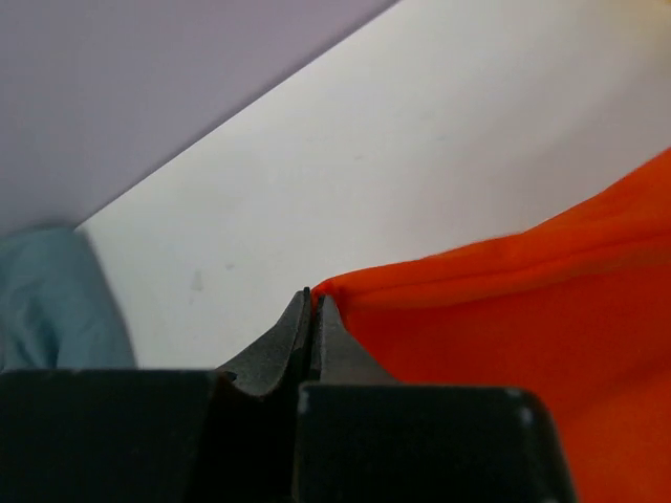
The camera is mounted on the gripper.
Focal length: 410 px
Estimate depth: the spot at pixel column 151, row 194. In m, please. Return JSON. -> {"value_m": 0.564}
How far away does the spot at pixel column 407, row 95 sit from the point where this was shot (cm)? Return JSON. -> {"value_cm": 46.4}
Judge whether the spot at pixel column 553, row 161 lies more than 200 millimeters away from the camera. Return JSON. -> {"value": true}
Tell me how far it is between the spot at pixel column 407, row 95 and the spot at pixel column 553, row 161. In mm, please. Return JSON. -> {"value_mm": 172}
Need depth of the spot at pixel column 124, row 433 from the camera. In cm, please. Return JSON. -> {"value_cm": 3.1}
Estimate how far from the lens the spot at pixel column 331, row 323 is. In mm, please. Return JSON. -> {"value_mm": 112}
